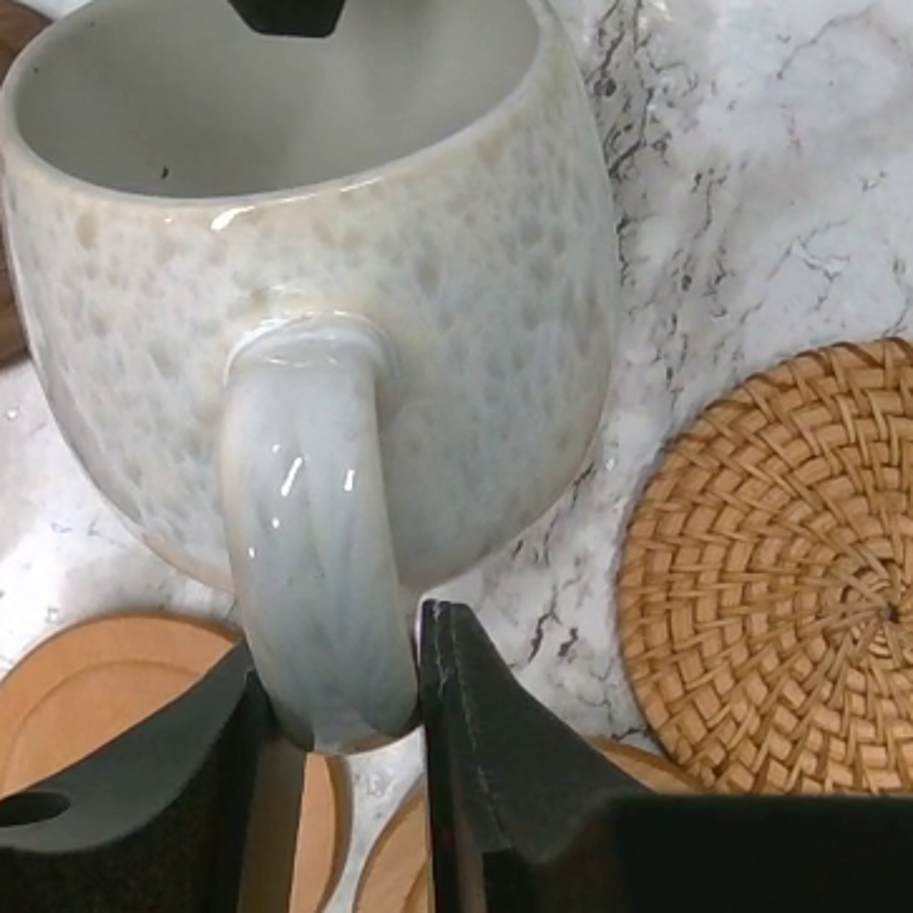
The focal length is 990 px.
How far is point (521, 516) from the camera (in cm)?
14.1
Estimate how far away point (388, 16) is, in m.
0.157
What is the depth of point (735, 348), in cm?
20.7
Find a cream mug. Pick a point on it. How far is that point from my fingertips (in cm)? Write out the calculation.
Where the fingertips would meet: at (366, 626), depth ~ 14.9 cm
Cream mug: at (313, 270), depth ~ 11.2 cm
Forward = object depth - fingertip depth = 11.2 - 14.9 = -3.7 cm
Right of the fingertips ~ -0.4 cm
Down from the fingertips ~ -4.5 cm
Total distance = sqrt(forward**2 + right**2 + down**2) = sqrt((-3.7)**2 + (-0.4)**2 + (-4.5)**2) = 5.8 cm
